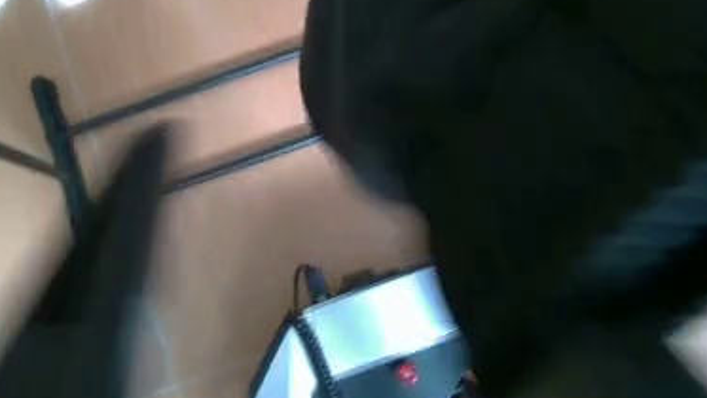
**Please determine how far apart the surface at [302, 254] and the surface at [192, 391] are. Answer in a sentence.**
That's roughly 309 mm.

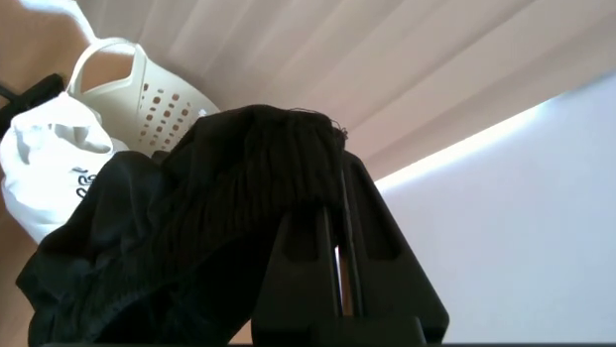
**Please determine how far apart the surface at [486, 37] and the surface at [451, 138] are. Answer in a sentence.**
That's roughly 326 mm.

